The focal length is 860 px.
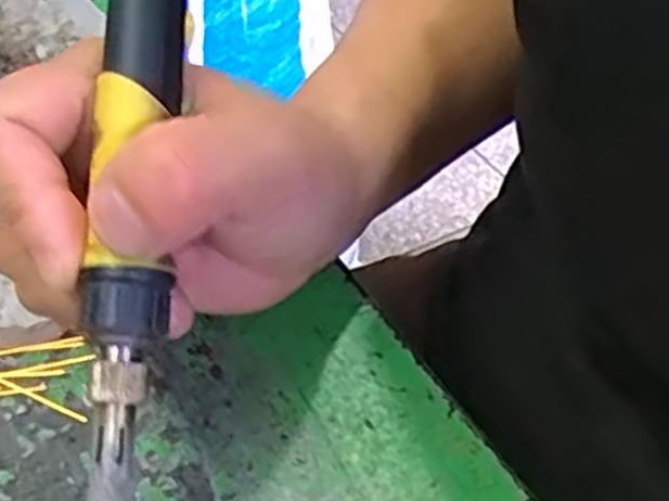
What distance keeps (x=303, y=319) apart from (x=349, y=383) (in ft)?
0.080

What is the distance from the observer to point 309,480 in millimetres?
220

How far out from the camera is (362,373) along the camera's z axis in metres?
0.242

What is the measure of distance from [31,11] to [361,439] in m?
0.222

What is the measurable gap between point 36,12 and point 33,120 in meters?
0.179

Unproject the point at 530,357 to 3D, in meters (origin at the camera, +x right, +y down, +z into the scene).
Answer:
(0.060, 0.033, 0.279)

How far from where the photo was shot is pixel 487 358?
290 millimetres

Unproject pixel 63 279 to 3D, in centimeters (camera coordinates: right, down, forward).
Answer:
(-5.7, 0.6, 17.5)

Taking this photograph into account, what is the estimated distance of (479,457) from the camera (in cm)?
22.9

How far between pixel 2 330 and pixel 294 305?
0.273 ft

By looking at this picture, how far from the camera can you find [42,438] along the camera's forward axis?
0.727ft

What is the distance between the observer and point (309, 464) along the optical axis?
22.3 cm

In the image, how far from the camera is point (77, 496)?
8.38 inches

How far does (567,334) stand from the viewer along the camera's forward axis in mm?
270

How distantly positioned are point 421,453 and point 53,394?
9.9 centimetres

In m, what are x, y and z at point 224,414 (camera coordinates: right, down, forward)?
(-0.030, 0.044, 0.231)

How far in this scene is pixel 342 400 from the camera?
0.236m
